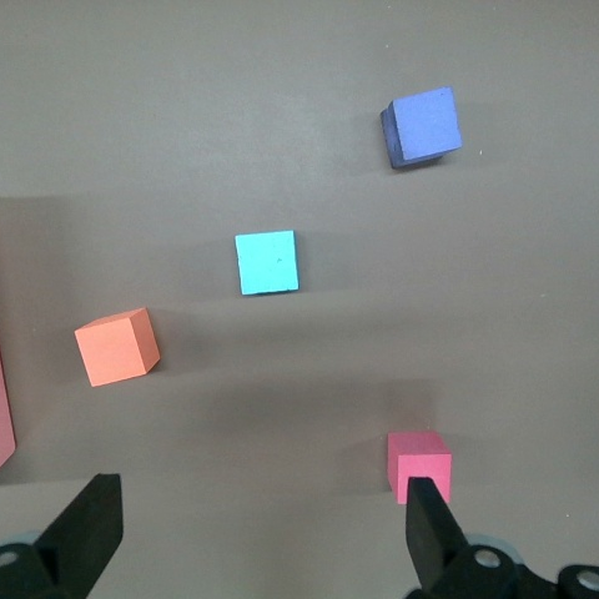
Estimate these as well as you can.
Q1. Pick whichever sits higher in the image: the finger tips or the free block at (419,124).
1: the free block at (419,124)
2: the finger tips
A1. 1

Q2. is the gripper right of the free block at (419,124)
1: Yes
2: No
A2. 2

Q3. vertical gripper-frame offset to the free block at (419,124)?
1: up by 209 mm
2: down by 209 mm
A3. 1

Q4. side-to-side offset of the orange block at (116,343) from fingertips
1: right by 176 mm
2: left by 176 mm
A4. 2

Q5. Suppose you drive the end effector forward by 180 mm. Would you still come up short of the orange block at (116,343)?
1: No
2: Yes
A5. 2

